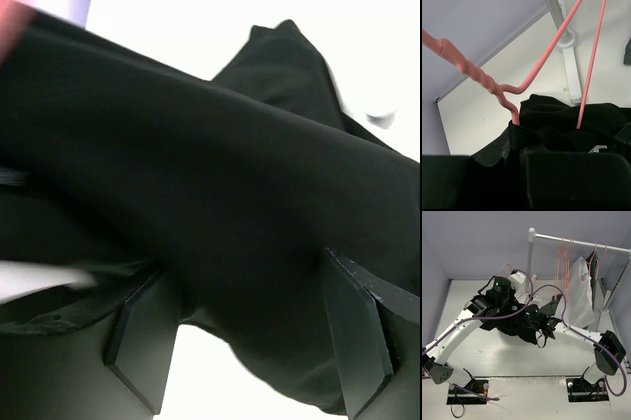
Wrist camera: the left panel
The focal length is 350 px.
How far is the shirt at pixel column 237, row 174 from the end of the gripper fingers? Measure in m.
Something like 0.042 metres.
